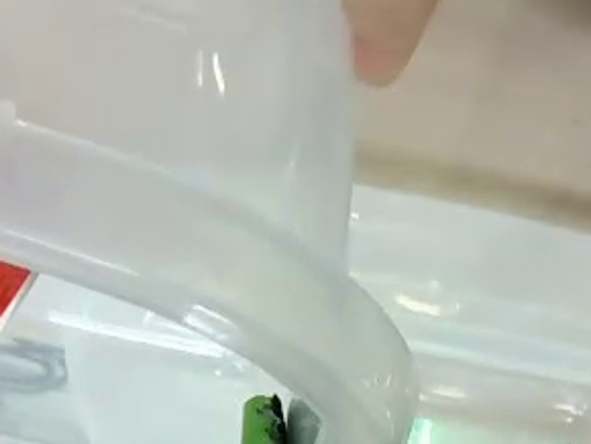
### point (463, 430) or point (463, 143) nearer to camera
Point (463, 143).

### Depth order question: does point (510, 420) come after point (581, 125) going away from the camera? Return a boolean.
True

### Looking at this photo, what's the depth of point (426, 104)? [inches]
12.2 in.

### What depth does the camera see point (524, 90) at? [inches]
11.7 in.

### Are the camera and point (569, 25) separated by more than 26 in? Return a boolean.
False

